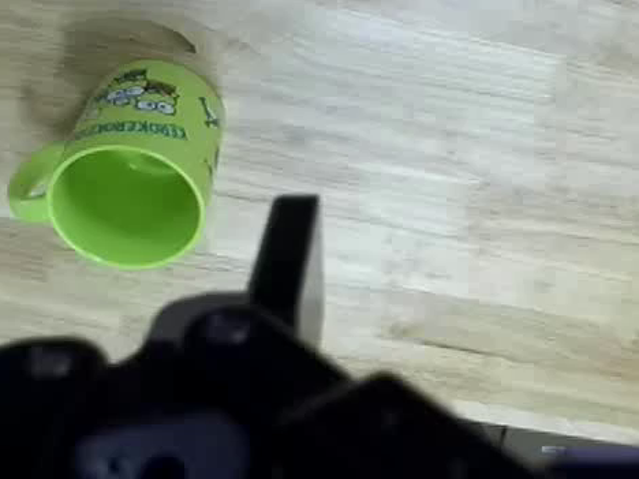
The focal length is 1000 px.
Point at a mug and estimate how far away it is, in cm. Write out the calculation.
Position in the image: (114, 184)
Edge pixels: (80, 251), (185, 67)
Apparent size = √((185 − 80)² + (251 − 67)²) = 212 px
Physical size ≈ 12.1 cm
Depth = focal length × physical size / apparent size = 1000 × 12.1 / 212 = 57.1 cm
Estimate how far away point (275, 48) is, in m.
0.603
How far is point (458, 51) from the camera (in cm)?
60.7
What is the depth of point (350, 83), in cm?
61.7
